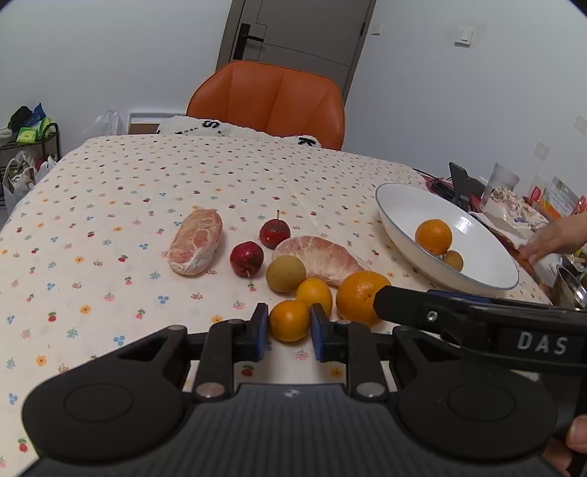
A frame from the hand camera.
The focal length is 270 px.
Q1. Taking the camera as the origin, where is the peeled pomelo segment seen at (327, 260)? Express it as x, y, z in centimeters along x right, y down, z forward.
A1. [2.7, 1.2, 21.1]

